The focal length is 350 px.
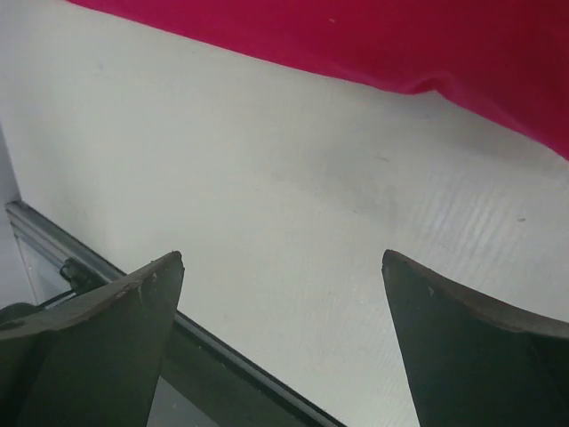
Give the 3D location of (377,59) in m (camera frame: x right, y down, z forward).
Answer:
(0.052, -0.089, 0.193)

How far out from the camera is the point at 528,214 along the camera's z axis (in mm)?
184

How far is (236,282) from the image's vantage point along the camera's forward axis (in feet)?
1.13

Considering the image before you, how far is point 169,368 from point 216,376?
105 mm

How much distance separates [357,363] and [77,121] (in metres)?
0.40

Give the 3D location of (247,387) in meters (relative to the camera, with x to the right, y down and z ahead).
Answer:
(-0.044, 0.197, 0.403)

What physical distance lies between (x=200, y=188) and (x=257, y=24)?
149 millimetres

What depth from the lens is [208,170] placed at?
1.000 feet

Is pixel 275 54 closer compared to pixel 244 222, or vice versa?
pixel 275 54

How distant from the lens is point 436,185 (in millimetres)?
204

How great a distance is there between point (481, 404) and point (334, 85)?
0.19m

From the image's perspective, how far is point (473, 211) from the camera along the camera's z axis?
0.20 meters

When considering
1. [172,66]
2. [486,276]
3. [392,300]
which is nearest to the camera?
[392,300]

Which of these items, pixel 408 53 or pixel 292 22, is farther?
pixel 292 22

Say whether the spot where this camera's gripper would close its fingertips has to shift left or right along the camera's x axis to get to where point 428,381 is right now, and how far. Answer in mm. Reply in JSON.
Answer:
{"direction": "right", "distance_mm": 45}

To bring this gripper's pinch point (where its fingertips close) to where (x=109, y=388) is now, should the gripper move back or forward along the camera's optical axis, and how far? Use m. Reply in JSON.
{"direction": "back", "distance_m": 0.061}

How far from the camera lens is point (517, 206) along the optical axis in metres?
0.18

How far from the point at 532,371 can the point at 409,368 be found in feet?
0.22

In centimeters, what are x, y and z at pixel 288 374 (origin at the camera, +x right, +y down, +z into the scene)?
(0.3, 16.0, 35.3)

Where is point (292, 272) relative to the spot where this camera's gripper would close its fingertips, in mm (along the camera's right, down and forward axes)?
(7, 29, 146)

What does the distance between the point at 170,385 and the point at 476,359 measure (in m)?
0.55

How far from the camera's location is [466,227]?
0.20 meters

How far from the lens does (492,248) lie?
200 millimetres

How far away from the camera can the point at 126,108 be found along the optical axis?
0.34m

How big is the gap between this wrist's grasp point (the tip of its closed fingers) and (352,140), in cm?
10.9

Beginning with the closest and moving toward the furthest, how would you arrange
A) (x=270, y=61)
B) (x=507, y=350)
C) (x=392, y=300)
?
(x=507, y=350), (x=392, y=300), (x=270, y=61)

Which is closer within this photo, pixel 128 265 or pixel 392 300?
pixel 392 300
